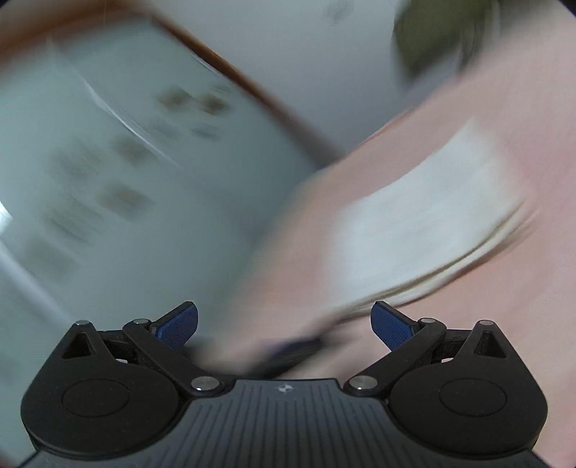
Question: Find the distance between the folded pants at pixel (425, 230) and the camera. Tell me briefly.
Answer: About 30.5 centimeters from the camera.

Question: Which one is closer up, the spot at (347, 262) or the spot at (373, 61)? Answer in a sentence.
Answer: The spot at (347, 262) is nearer the lens.

Question: Estimate how far from the lens the spot at (87, 154) is. Tell me briefly.
Answer: Depth: 86.0 centimeters.

